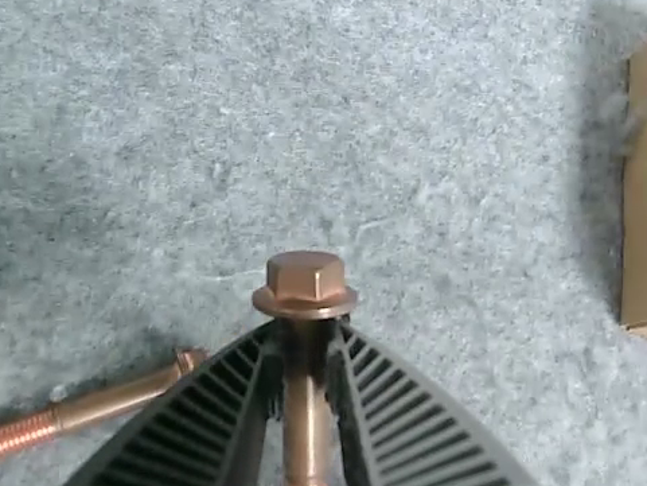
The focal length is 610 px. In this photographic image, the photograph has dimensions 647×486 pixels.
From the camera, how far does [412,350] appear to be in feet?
0.757

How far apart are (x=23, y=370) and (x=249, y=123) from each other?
0.383 ft

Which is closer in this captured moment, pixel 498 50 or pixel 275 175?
pixel 275 175

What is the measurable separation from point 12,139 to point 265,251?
3.64 inches

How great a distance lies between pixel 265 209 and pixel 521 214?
0.116m

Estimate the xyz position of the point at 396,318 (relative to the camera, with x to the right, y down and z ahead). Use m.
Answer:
(0.028, 0.029, 0.232)

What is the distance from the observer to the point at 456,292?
24.5 cm

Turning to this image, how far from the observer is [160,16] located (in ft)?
0.778

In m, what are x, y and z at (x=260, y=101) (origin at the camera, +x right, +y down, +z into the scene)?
(-0.025, -0.056, 0.241)

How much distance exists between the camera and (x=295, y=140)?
241mm

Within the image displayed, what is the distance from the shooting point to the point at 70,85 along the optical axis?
217mm

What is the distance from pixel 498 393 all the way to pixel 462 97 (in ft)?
0.430

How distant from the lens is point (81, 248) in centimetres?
20.2

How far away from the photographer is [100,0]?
9.07 inches

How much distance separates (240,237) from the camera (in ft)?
0.726

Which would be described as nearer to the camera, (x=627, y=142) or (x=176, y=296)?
(x=176, y=296)
